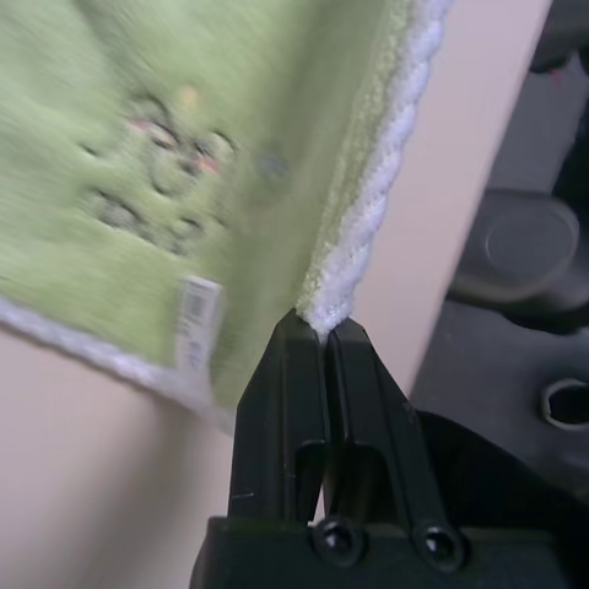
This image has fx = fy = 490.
The white label tag — real length (mm)? 39
Looking at the picture, what's the actual width of the white label tag (mm)? 15
